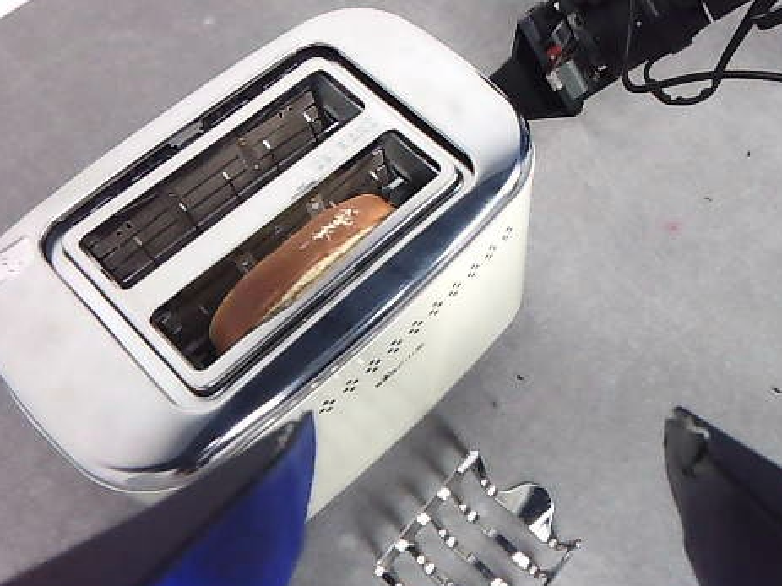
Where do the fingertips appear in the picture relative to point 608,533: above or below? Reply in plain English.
In the picture, the fingertips are above point 608,533.
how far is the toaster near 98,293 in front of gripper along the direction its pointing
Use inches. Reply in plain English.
Along the tool axis, the toaster near 98,293 sits beyond the tool tip by 8 in.
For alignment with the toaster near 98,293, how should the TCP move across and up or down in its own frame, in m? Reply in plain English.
Aligning the claw with the toaster near 98,293 in the end effector's frame takes 0.17 m to the left and 0.05 m down.
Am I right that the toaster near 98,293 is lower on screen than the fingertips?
No.
